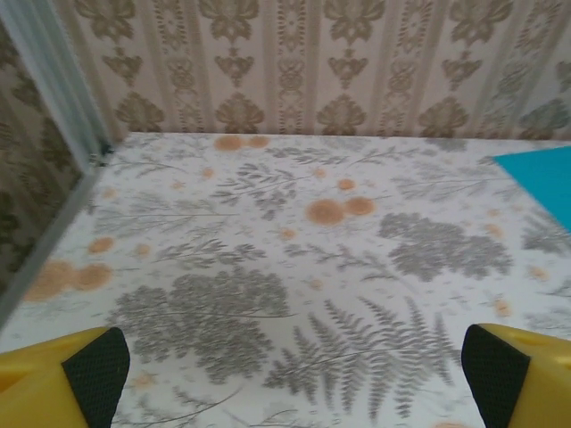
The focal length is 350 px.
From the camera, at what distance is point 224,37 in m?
0.414

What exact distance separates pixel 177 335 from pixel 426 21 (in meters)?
0.423

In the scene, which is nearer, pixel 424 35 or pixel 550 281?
pixel 550 281

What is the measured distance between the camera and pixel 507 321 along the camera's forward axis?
0.296 metres

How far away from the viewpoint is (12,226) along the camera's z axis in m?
0.379

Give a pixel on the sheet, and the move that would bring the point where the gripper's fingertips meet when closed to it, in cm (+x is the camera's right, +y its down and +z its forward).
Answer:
(544, 178), offset (31.8, -7.9, 33.6)

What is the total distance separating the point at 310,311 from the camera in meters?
0.303

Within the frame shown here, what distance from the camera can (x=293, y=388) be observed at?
25.9 centimetres

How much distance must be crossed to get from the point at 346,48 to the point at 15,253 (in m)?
0.447

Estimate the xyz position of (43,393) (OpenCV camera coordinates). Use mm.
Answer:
(-46, 33, 64)

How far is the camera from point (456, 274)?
33.0cm

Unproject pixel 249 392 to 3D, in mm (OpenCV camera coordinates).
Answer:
(-29, 132, 256)

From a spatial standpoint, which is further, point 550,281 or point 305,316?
point 550,281

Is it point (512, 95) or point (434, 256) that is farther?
point (512, 95)

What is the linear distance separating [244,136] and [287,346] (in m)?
0.310

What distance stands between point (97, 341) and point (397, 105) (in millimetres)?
468

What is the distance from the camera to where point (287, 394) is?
0.255 metres

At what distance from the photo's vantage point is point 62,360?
71mm
